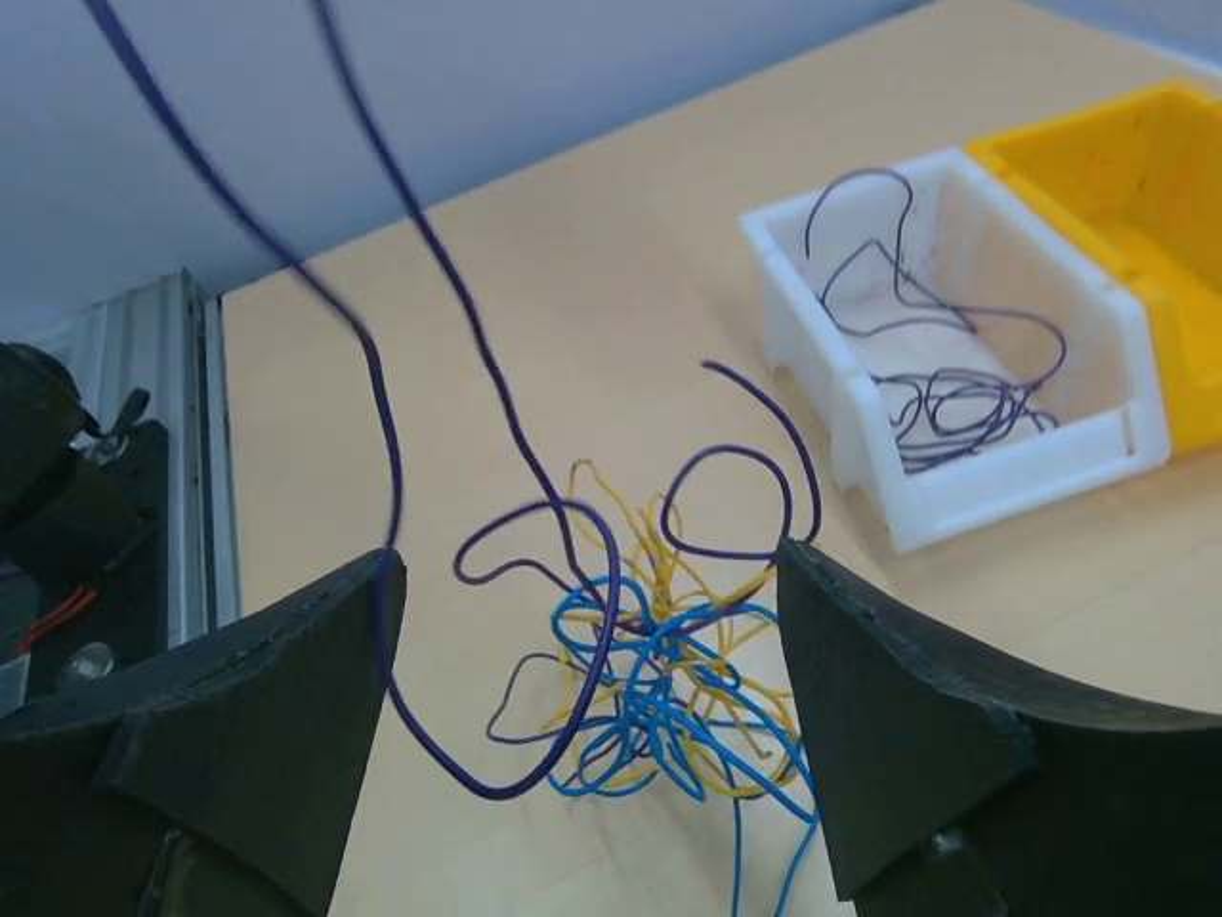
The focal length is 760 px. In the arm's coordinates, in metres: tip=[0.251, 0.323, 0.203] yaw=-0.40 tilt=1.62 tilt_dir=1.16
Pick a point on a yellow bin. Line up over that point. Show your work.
Yellow bin: pixel (1121, 172)
Going straight down, the gripper lands at: (691, 838)
Gap right in the picture ≈ 0.268 m
Gap up in the picture ≈ 0.308 m
Picture right, in the arm's axes = (cos(yaw), sin(yaw)) = (cos(-0.40), sin(-0.40)) = (0.921, -0.389)
Picture up, in the arm's axes = (-sin(yaw), cos(yaw)) = (0.389, 0.921)
Move = gap right * picture right + gap up * picture up = 0.268 * (0.921, -0.389) + 0.308 * (0.389, 0.921) = (0.367, 0.179) m
Goal = tip + move = (0.251, 0.323) + (0.367, 0.179) = (0.618, 0.502) m
Length of the move = sqrt(0.367^2 + 0.179^2) = 0.408 m
Lined up before the move (within 0.02 m)? 0.408 >= 0.02, so no
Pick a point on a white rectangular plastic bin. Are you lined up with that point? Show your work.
White rectangular plastic bin: pixel (978, 247)
Going straight down, the gripper lands at: (691, 838)
Gap right in the picture ≈ 0.173 m
Gap up in the picture ≈ 0.252 m
Picture right, in the arm's axes = (cos(yaw), sin(yaw)) = (cos(-0.40), sin(-0.40)) = (0.921, -0.389)
Picture up, in the arm's axes = (-sin(yaw), cos(yaw)) = (0.389, 0.921)
Move = gap right * picture right + gap up * picture up = 0.173 * (0.921, -0.389) + 0.252 * (0.389, 0.921) = (0.257, 0.165) m
Goal = tip + move = (0.251, 0.323) + (0.257, 0.165) = (0.508, 0.488) m
Length of the move = sqrt(0.257^2 + 0.165^2) = 0.305 m
Lined up (within 0.02 m)? 0.305 >= 0.02, so no
